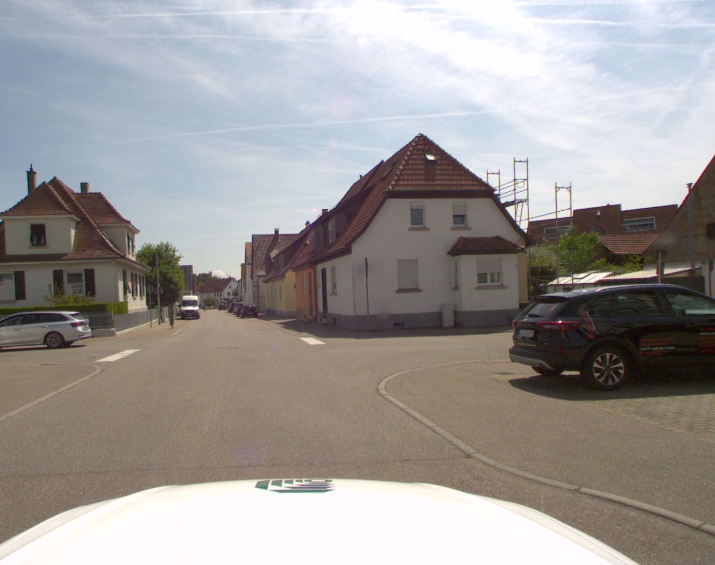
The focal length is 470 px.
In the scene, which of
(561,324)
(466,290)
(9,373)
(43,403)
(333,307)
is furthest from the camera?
(333,307)

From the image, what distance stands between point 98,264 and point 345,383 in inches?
931

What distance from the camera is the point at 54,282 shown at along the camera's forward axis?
25707 millimetres

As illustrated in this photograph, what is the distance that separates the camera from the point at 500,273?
2312 centimetres

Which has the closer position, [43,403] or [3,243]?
[43,403]

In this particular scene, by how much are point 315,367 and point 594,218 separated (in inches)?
3103

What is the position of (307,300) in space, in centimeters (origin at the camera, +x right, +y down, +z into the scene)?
(-357, 122, 3163)

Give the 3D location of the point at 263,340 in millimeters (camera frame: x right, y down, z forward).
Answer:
(-3757, 2236, 18031)

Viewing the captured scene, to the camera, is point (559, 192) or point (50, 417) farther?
point (559, 192)

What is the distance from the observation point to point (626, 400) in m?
7.35

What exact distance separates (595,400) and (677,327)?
213 cm

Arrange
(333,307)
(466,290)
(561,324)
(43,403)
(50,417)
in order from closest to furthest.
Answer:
1. (50,417)
2. (43,403)
3. (561,324)
4. (466,290)
5. (333,307)

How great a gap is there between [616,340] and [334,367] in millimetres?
5340

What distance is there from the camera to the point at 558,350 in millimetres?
8123

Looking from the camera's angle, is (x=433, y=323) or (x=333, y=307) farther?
(x=333, y=307)

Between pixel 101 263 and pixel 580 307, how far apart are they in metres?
26.4

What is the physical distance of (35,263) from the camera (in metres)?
25.0

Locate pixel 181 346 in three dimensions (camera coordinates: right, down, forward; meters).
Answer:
(-6.30, 2.25, 15.91)

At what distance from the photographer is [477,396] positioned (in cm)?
759

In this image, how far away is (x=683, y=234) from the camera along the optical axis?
33.9 m

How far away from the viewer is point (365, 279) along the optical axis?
21.8 m

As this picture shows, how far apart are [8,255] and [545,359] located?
2910cm

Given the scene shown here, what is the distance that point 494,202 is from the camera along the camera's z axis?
23884 mm
